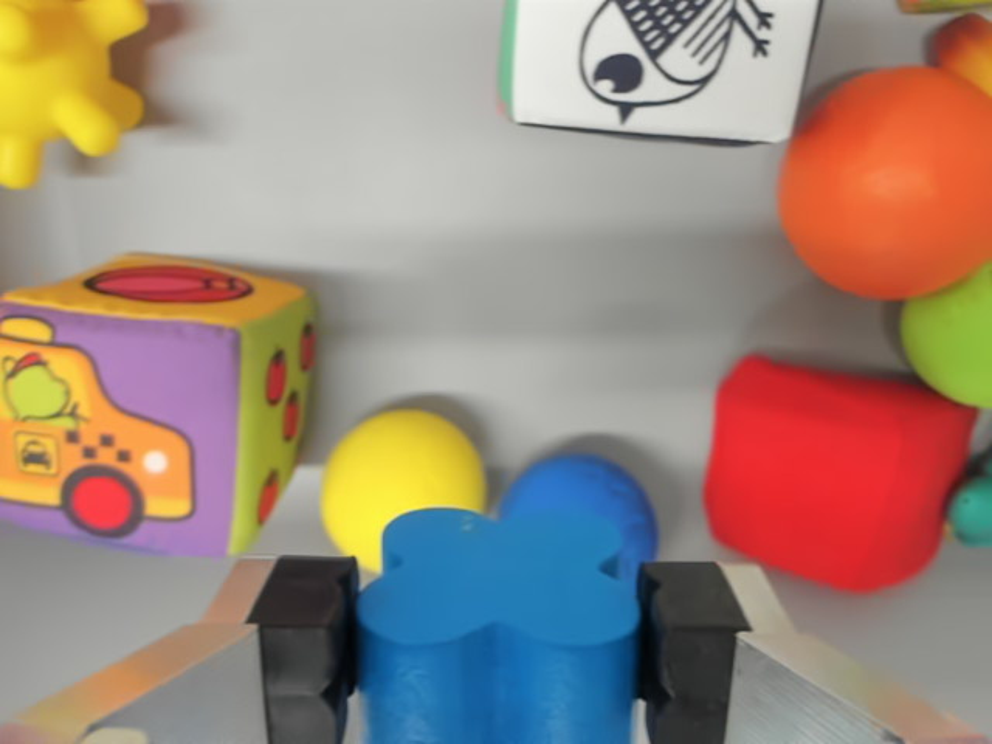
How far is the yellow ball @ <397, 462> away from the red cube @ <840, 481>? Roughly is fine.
16 centimeters
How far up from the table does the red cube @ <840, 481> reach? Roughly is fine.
5 centimeters
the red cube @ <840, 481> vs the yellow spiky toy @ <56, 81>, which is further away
the red cube
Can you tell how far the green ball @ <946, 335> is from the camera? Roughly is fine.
26 centimeters
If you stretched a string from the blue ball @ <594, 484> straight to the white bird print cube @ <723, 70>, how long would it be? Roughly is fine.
14 centimeters
